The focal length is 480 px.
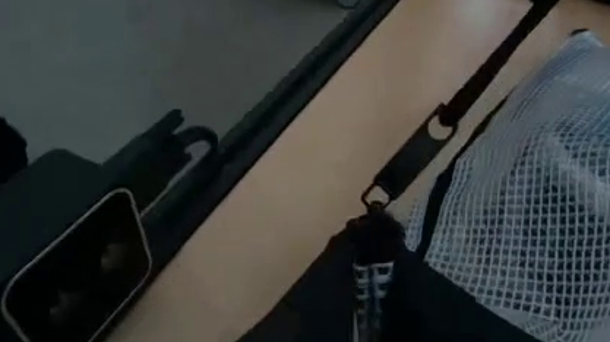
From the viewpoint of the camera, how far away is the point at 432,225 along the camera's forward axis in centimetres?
18.6

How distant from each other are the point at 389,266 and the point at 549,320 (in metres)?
0.104

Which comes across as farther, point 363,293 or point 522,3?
point 522,3

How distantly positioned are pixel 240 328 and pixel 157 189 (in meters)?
0.056

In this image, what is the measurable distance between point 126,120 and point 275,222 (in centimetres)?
148.5

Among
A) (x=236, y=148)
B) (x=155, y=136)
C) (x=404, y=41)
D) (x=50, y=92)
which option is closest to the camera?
(x=155, y=136)

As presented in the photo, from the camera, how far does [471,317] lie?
0.217 feet

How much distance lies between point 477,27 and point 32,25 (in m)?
1.992

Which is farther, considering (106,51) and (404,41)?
(106,51)

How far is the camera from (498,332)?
62mm

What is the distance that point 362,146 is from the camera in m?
0.229

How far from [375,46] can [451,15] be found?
0.083 meters

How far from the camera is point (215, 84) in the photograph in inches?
68.32

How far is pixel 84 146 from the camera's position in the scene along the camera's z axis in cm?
144.8

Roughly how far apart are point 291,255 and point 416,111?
0.117 m

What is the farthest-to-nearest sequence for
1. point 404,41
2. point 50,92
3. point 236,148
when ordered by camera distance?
point 50,92
point 404,41
point 236,148

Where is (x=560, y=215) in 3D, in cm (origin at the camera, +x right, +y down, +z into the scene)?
(9.8, 1.7, 17.8)

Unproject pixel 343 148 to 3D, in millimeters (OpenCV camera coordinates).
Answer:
(18, -11, 227)

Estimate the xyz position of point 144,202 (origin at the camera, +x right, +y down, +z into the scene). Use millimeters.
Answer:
(-54, 11, 160)

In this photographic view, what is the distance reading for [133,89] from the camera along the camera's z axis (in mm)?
1661

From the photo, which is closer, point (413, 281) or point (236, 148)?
point (413, 281)

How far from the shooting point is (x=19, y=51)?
5.709ft

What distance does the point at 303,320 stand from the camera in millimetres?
66
